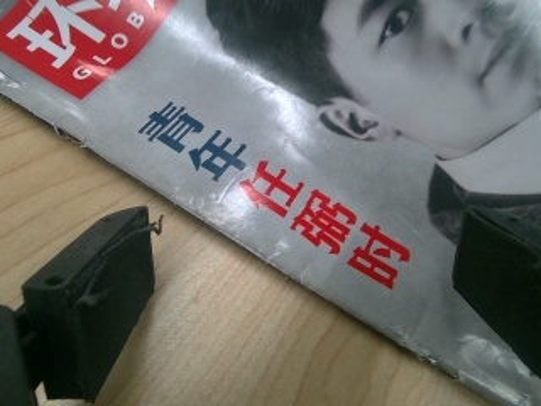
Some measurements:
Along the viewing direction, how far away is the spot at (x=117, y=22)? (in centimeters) I'd say 14.1 centimeters.
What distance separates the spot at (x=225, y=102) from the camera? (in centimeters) 13.6 centimeters from the camera.
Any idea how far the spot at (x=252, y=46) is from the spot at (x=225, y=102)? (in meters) Best guess: 0.029 meters.
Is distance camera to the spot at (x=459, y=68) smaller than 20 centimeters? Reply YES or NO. YES
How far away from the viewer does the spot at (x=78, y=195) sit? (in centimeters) Maybe 11.3 centimeters.
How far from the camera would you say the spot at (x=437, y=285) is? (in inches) Maybe 4.4 inches.
